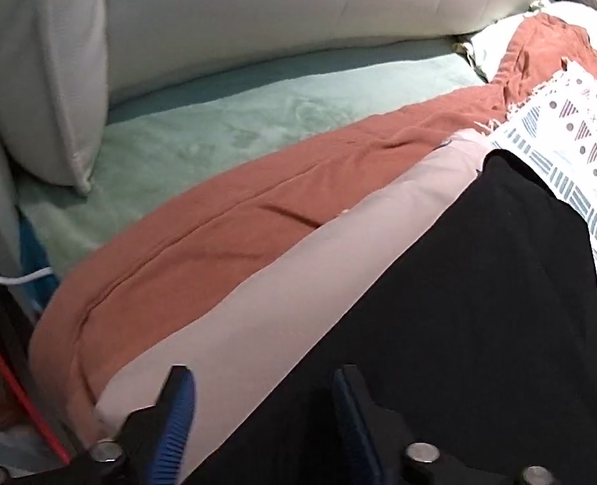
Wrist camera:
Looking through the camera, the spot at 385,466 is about 73 millimetres away.
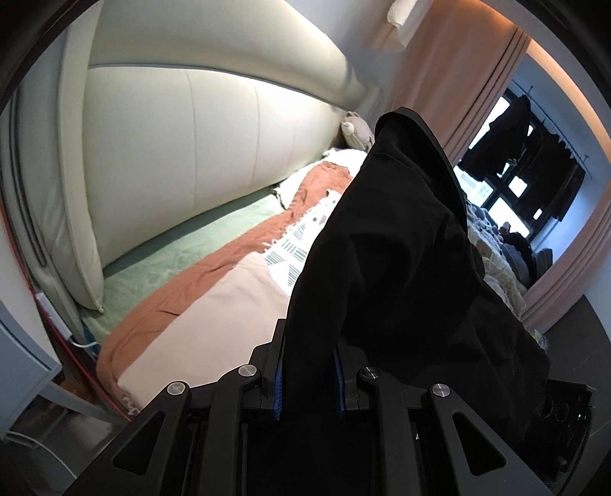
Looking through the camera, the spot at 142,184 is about 304 millimetres away.
